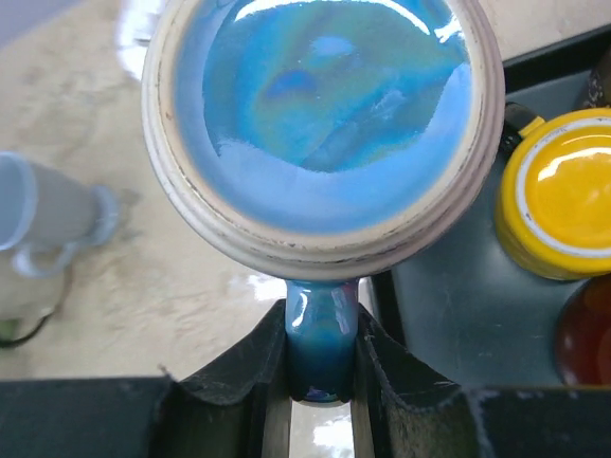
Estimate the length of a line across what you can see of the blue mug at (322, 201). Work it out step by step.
True size ≈ 6.6 cm
Edge pixels: (172, 201), (471, 201)
Size in pixels = 471 - 172 = 299 px
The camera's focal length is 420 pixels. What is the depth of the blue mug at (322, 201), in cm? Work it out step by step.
Distance = focal length × true size / size in pixels = 420 × 6.6 / 299 = 9.3 cm
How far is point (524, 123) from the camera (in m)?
0.227
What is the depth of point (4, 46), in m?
0.515
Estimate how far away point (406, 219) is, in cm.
8.7
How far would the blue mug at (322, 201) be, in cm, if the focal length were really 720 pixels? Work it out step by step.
Distance = focal length × true size / size in pixels = 720 × 6.6 / 299 = 15.9 cm
